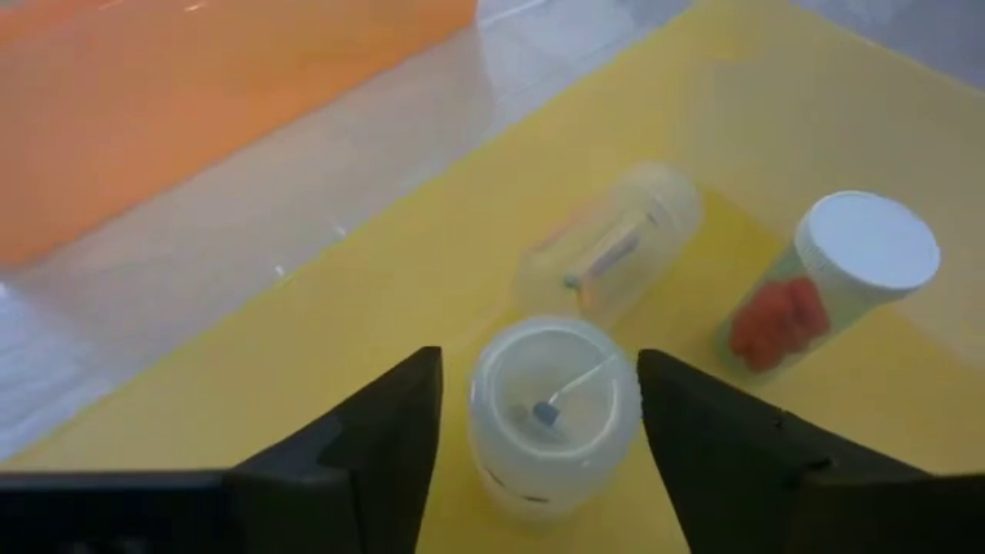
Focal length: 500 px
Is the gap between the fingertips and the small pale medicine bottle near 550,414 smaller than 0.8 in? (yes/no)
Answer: yes
